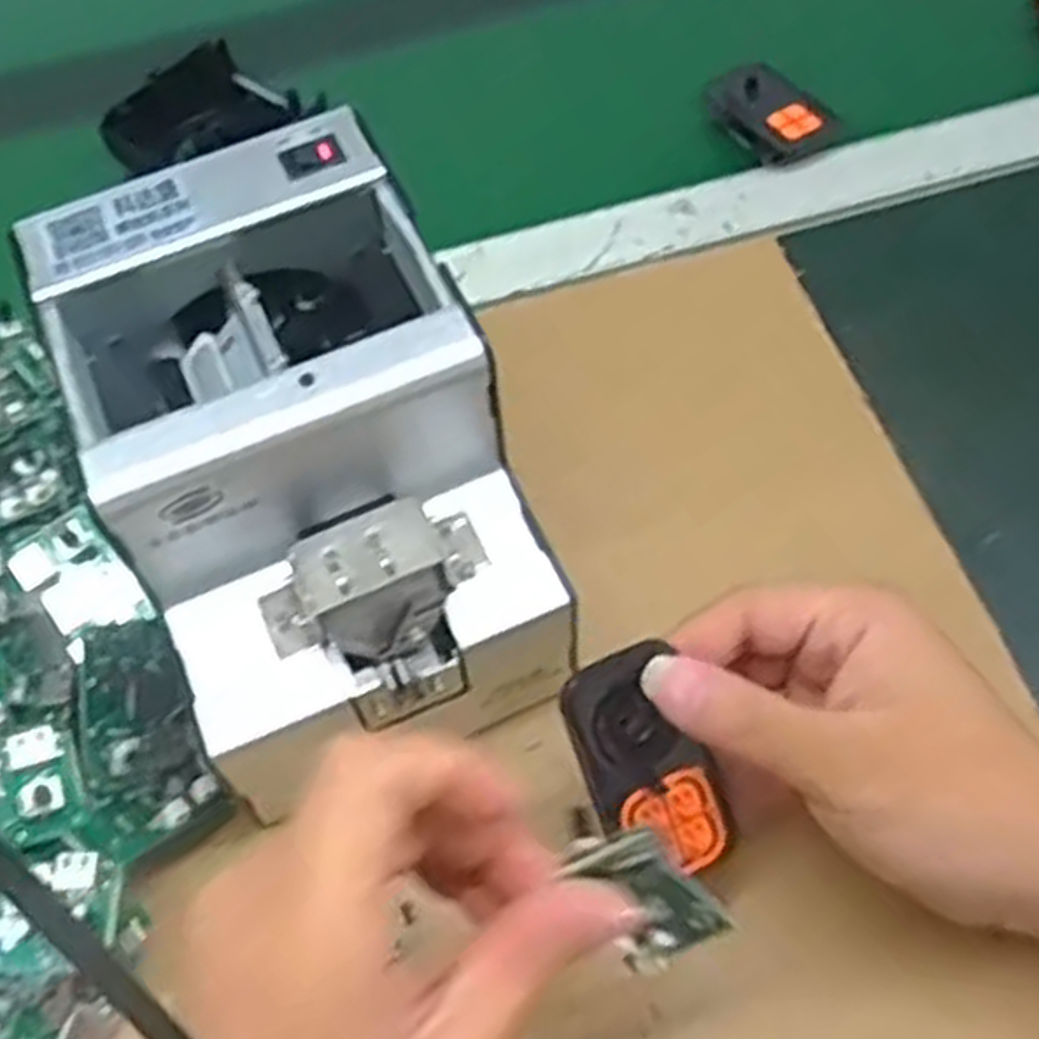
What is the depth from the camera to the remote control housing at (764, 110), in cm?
60.1
